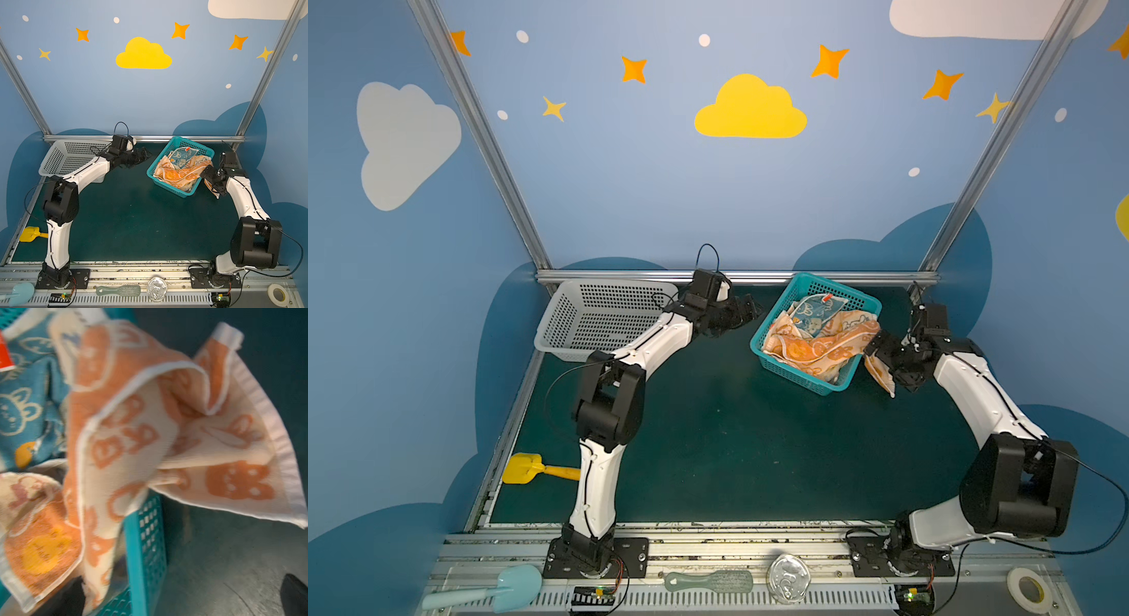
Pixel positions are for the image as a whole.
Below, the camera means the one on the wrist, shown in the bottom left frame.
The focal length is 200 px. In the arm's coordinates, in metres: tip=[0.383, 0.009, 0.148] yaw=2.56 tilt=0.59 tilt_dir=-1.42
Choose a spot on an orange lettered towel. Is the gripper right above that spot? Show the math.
Orange lettered towel: pixel (137, 438)
Spot straight below the gripper: (225, 521)
Gap right in the picture ≈ -0.036 m
Gap up in the picture ≈ 0.072 m
Picture right, in the arm's axes = (cos(yaw), sin(yaw)) = (cos(2.56), sin(2.56)) = (-0.836, 0.549)
Picture up, in the arm's axes = (-sin(yaw), cos(yaw)) = (-0.549, -0.836)
Move = gap right · picture right + gap up · picture up = -0.036 · (-0.836, 0.549) + 0.072 · (-0.549, -0.836) = (-0.009, -0.080) m
Goal = tip + move = (0.383, 0.009) + (-0.009, -0.080) = (0.374, -0.071) m
Length of the move = √((-0.009)² + (-0.080)²) = 0.081 m
Lined up (within 0.02 m)? 0.081 ≥ 0.02, so no
